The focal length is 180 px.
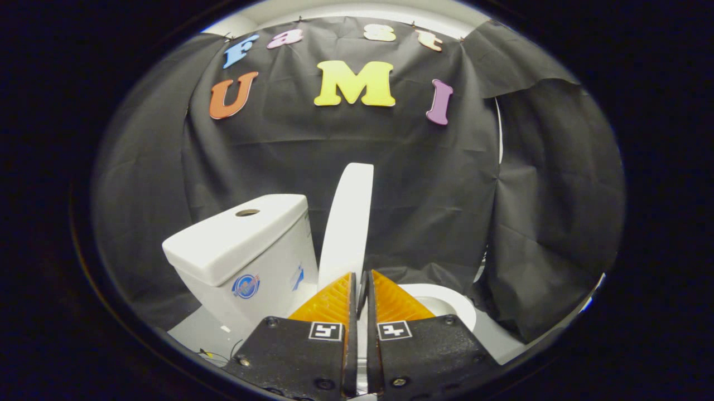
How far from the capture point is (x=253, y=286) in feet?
0.59

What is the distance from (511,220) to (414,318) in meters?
0.94

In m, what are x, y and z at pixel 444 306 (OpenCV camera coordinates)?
(0.265, 0.379, 0.435)

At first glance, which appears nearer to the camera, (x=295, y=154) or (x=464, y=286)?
(x=295, y=154)

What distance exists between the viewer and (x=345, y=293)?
0.351 ft

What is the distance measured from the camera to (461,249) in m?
1.00

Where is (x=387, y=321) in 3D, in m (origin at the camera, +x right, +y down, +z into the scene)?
(0.013, 0.072, 0.074)

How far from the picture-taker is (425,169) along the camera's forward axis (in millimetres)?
902

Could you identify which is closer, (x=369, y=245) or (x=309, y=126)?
(x=309, y=126)

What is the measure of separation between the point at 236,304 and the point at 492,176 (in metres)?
1.17

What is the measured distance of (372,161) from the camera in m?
0.86

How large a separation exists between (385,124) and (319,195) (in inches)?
20.75

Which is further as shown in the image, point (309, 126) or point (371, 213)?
point (371, 213)

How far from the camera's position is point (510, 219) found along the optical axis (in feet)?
2.23

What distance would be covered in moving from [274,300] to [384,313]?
240 millimetres

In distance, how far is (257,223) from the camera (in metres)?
0.23

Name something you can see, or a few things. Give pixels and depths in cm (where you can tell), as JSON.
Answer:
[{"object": "lid", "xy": [348, 223]}, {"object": "toilet tank", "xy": [240, 239], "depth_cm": 17.2}]

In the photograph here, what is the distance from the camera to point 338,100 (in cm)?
72.2
